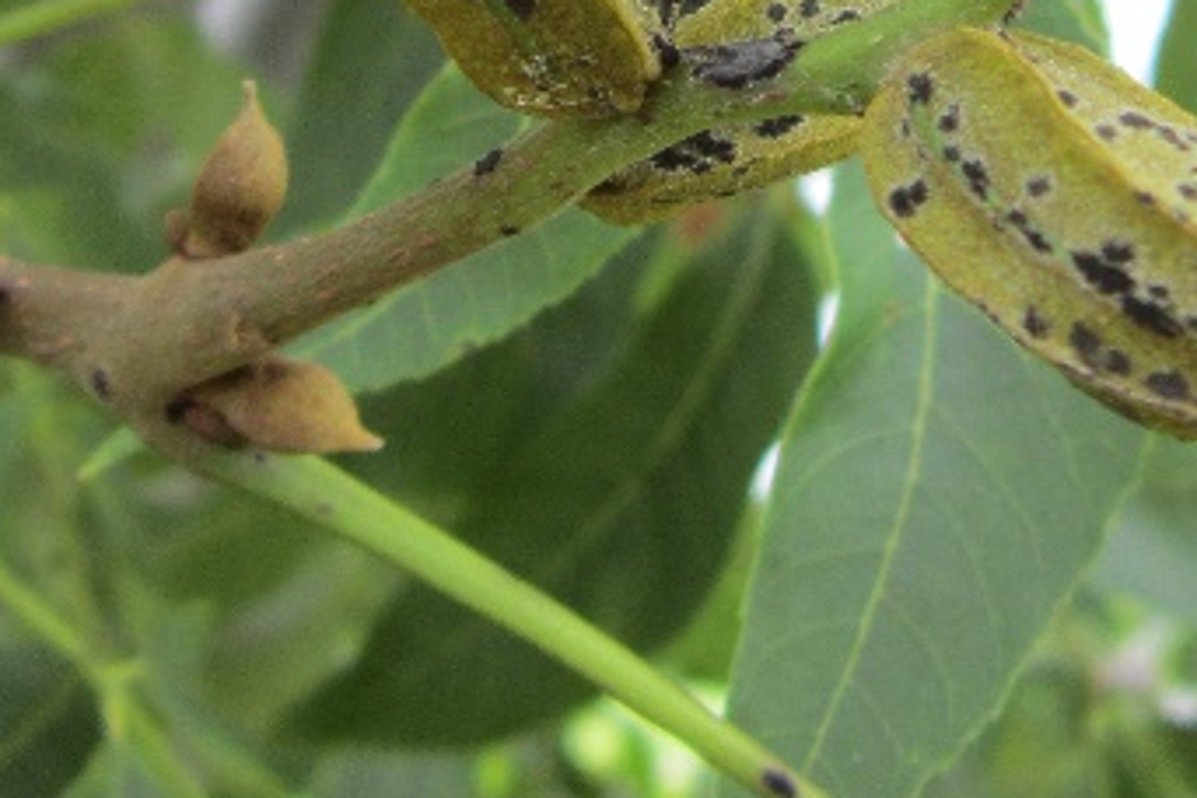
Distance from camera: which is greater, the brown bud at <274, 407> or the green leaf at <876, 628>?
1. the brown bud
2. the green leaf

2. the green leaf

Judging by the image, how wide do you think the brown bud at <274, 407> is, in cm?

0.6 centimeters.

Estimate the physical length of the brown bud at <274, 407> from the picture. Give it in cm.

1.3 centimeters.

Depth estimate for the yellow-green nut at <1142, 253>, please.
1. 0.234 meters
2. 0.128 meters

1. 0.234 meters

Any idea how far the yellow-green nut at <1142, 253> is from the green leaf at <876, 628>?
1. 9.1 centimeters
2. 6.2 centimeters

1. 9.1 centimeters

